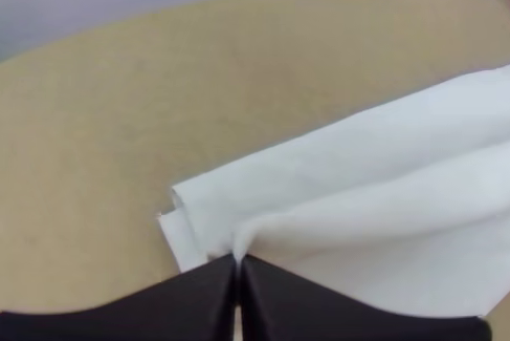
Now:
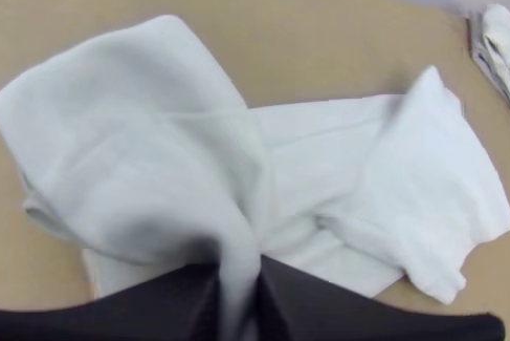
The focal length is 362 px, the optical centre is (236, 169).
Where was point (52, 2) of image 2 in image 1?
[93, 57]
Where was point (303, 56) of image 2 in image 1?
[353, 58]
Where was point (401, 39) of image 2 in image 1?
[448, 19]
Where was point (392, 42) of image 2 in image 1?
[440, 25]
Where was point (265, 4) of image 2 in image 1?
[303, 16]
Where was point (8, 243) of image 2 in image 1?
[80, 292]
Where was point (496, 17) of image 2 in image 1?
out of view
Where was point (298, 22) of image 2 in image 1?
[341, 26]
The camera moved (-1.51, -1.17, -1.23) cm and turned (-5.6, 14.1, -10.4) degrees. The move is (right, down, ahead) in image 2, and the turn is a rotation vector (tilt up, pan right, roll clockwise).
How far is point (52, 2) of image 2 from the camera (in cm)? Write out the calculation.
Match in image 1: (93, 57)
Lens distortion: too large to triangulate
Estimated depth ~ 26.5 cm
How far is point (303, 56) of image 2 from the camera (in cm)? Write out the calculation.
Match in image 1: (353, 58)
Lens distortion: too large to triangulate
Estimated depth ~ 35.2 cm
